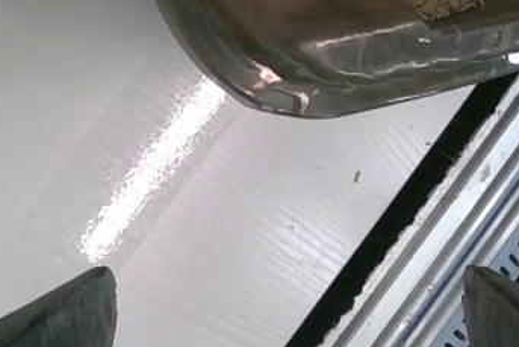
**Question:** Estimate the distance between the fingertips and the litter box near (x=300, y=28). A rough figure will do. Reply in plain English.
**Answer:** 0.07 m from the fingertips.

